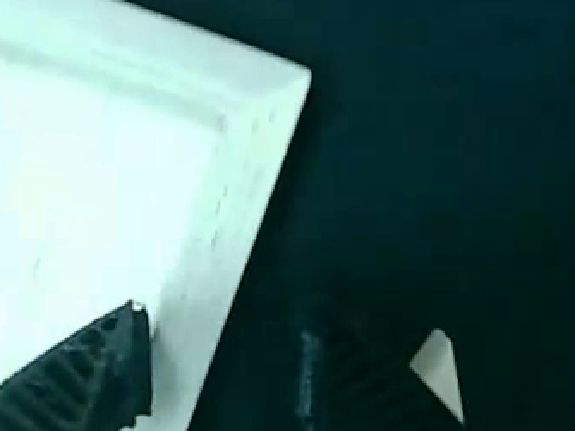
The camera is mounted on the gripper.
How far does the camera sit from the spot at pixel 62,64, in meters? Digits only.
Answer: 0.119
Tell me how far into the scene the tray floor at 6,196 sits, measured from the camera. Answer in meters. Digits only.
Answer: 0.124
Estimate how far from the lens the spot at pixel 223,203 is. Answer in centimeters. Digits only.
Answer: 12.6
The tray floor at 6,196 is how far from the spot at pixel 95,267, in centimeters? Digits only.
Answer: 1.9
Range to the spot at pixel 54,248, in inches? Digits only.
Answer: 5.0
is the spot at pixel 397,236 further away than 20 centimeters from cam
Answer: no
